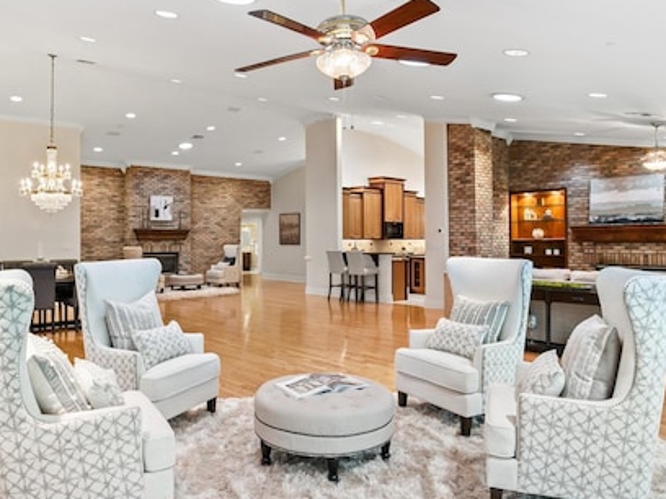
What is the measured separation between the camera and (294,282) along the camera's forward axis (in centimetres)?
1534

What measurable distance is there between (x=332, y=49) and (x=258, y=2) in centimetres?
108

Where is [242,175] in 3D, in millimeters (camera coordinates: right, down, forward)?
(-2848, -2328, 16645)

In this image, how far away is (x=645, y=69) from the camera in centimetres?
450

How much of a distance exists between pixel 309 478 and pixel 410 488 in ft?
1.71

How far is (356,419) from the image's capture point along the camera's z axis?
2.83 meters

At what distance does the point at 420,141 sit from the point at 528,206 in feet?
9.90

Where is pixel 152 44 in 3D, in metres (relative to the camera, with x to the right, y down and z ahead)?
(-1.79, -2.03, 5.21)

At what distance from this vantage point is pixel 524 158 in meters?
10.9

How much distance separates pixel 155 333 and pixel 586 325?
8.78 feet

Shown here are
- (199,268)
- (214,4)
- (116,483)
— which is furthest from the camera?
(199,268)

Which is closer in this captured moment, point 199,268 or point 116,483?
point 116,483

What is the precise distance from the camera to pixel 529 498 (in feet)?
8.84

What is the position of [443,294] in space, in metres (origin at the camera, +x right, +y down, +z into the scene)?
(1.84, 0.75, 9.17)

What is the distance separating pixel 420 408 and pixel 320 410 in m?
1.36

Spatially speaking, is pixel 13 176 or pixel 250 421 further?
pixel 13 176

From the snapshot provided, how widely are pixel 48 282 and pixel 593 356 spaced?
6225mm

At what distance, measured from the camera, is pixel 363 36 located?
3.07 m

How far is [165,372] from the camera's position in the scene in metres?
3.44

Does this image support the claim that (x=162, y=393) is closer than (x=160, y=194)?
Yes

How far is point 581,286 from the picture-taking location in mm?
5752

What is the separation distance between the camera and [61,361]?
2.43 metres

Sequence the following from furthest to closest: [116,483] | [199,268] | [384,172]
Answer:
[199,268], [384,172], [116,483]
